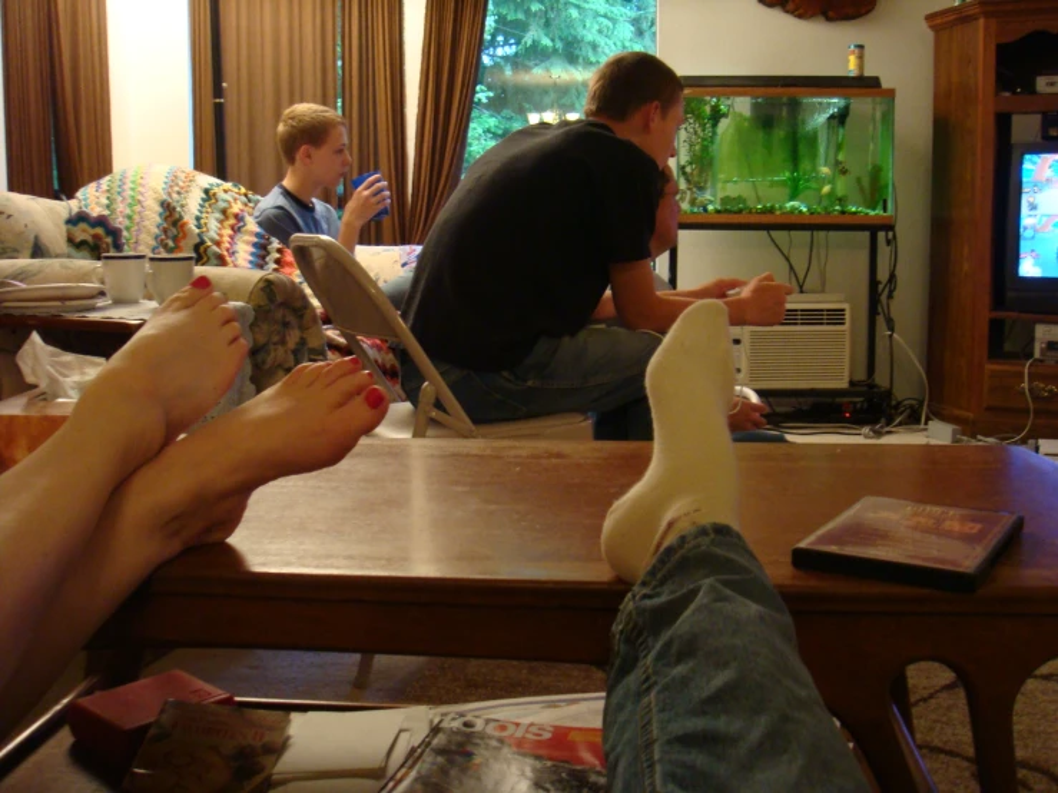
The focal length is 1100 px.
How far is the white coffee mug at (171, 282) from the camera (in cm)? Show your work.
Edge pixels: (159, 255), (159, 305)
Physical size ≈ 9.6 cm
Apparent size = 305 - 255 = 50 px
Depth = focal length · physical size / apparent size = 1100 · 9.6 / 50 = 211.2 cm
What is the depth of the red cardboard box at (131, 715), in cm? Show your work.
Edge pixels: (79, 748), (196, 677)
Physical size ≈ 12.3 cm
Apparent size = √((196 - 79)² + (748 - 677)²) = 137 px
Depth = focal length · physical size / apparent size = 1100 · 12.3 / 137 = 98.8 cm
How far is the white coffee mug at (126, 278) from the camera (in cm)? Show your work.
Edge pixels: (124, 253), (124, 304)
Physical size ≈ 10.0 cm
Apparent size = 304 - 253 = 51 px
Depth = focal length · physical size / apparent size = 1100 · 10.0 / 51 = 215.7 cm
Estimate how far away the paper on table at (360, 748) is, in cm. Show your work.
Edge pixels: (274, 776), (429, 710)
Physical size ≈ 15.3 cm
Apparent size = √((429 - 274)² + (776 - 710)²) = 168 px
Depth = focal length · physical size / apparent size = 1100 · 15.3 / 168 = 100.2 cm
